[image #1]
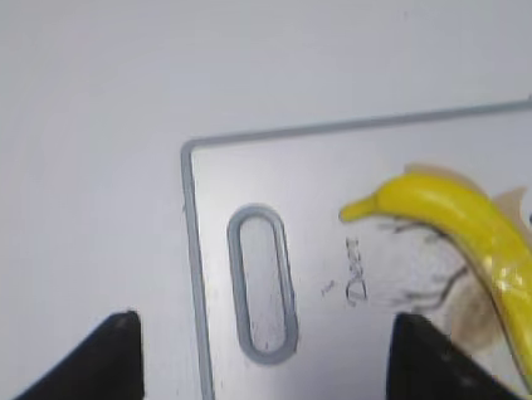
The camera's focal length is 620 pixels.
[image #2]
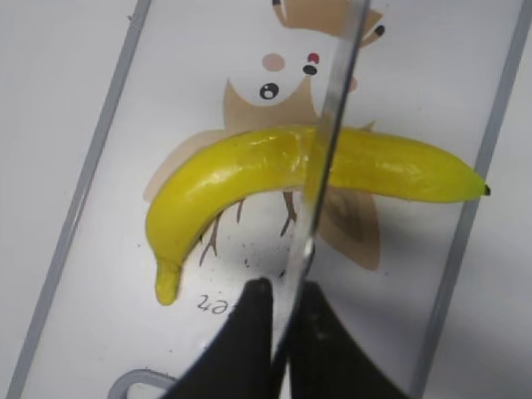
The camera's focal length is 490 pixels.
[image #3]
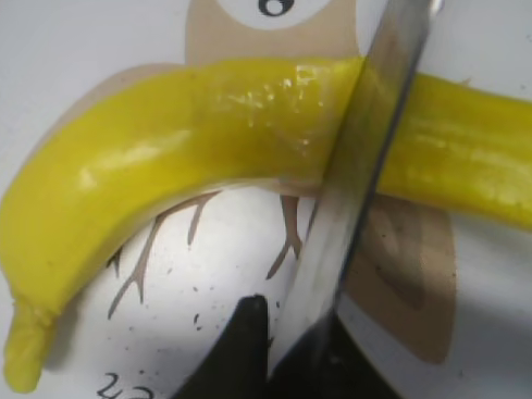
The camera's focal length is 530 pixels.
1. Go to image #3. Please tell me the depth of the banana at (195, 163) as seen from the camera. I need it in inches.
4.3in
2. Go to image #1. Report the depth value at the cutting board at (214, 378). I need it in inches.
16.5in
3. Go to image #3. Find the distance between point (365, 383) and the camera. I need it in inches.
3.3in
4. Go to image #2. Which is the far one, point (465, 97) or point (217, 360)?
Point (465, 97)
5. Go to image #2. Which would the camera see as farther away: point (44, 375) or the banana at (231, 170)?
Point (44, 375)
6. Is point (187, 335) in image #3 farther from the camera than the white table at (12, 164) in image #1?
No
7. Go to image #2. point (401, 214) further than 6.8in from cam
Yes
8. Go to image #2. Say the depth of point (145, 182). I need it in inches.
11.3in
